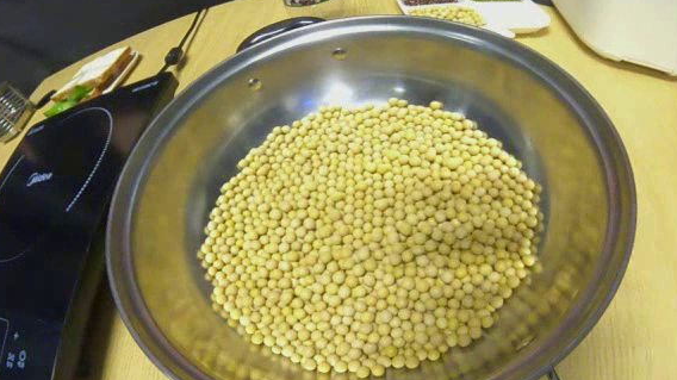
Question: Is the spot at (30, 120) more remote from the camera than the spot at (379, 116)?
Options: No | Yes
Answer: Yes

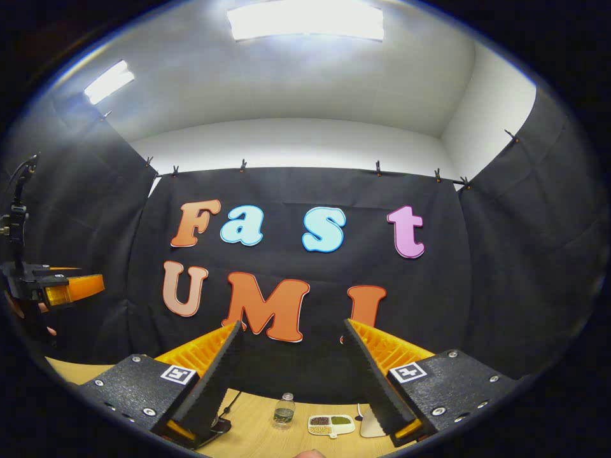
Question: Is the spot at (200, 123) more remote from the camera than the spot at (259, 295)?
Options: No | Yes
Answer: Yes

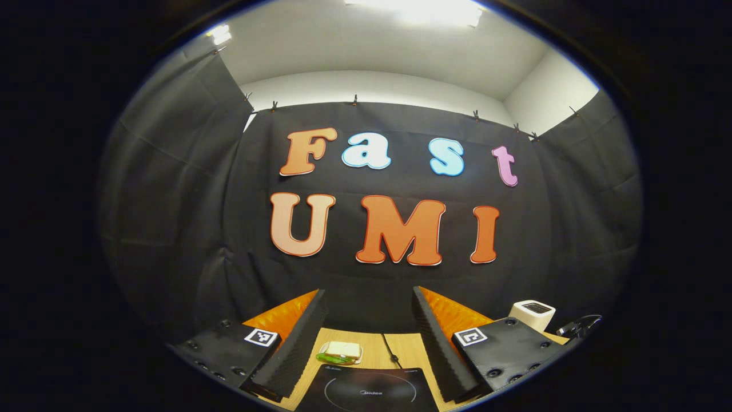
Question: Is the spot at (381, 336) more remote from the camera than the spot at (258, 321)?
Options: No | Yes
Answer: Yes

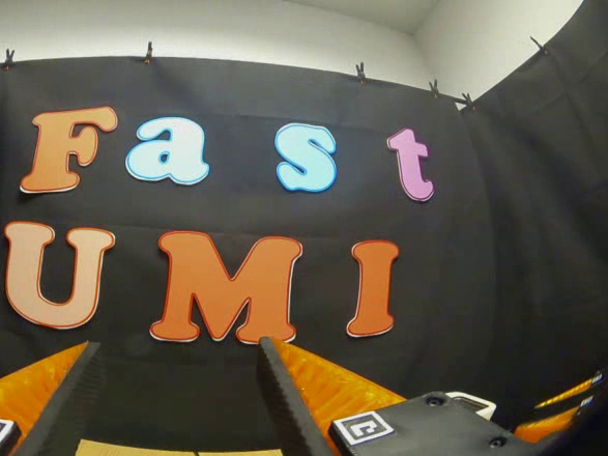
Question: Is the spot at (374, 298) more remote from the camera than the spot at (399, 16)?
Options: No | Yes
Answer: No

